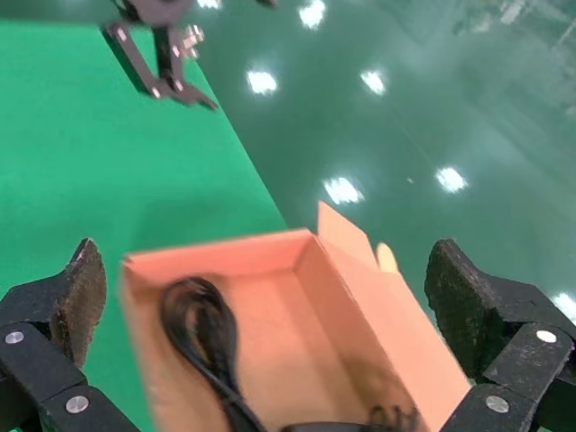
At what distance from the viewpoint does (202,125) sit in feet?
2.013

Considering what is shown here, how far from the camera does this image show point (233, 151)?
604 mm

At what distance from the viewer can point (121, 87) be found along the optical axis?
1.984 feet

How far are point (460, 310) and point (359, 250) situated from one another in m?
0.423

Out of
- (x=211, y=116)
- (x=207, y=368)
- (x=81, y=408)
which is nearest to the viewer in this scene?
(x=81, y=408)

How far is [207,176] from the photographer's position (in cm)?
55.5

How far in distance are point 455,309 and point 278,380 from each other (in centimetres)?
30.7

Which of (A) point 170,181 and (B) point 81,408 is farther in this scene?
(A) point 170,181

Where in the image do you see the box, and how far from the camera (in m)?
(383, 309), 0.487 m

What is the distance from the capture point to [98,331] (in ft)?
1.243

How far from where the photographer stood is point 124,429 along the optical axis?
7.4 cm

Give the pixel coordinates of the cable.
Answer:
[201, 333]

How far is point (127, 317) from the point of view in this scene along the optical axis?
0.397 m

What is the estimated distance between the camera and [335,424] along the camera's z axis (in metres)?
0.397

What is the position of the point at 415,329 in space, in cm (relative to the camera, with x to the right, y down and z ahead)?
(13.1, 11.9, 53.2)

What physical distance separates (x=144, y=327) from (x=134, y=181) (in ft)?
0.565

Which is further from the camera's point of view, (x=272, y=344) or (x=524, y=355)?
(x=272, y=344)

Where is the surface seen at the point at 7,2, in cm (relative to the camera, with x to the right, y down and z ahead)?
(-107.6, -82.1, 179.9)

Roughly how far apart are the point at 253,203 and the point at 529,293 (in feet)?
1.460
